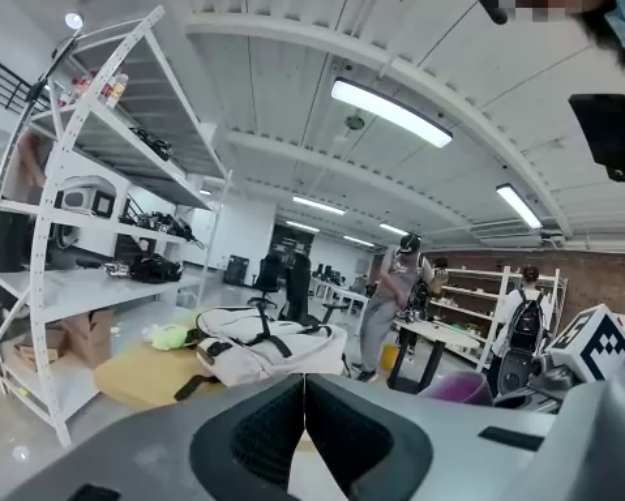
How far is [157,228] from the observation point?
50.04 inches

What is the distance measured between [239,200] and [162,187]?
14.112 ft

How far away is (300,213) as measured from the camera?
17.206ft

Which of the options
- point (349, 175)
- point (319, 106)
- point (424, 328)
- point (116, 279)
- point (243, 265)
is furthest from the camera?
point (243, 265)

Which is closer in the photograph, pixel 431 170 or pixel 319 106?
pixel 319 106

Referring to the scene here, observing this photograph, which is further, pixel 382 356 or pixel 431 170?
pixel 431 170

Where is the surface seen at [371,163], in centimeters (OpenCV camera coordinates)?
(94.8, -141.7, 309.7)

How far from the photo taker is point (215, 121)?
2.359 m

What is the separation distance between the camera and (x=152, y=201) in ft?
13.592

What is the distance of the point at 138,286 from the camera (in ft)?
3.421

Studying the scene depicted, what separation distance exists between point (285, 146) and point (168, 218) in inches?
89.47

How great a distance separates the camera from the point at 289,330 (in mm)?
535

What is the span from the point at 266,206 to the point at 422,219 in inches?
163.74

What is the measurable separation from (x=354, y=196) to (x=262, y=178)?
2.160 metres

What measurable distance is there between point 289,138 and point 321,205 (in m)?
1.695

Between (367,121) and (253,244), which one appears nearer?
(367,121)

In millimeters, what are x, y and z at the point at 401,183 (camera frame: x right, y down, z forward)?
(1573, -1221, 3373)

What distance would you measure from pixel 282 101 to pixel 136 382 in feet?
9.299

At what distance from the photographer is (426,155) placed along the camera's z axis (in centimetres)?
247.4

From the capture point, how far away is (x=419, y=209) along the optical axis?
13.223 ft

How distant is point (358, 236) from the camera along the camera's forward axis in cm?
528.0

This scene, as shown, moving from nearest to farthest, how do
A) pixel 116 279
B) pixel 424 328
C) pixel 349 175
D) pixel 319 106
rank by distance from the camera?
pixel 116 279, pixel 424 328, pixel 319 106, pixel 349 175

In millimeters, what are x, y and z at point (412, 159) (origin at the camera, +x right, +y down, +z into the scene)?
(1449, -1340, 2659)
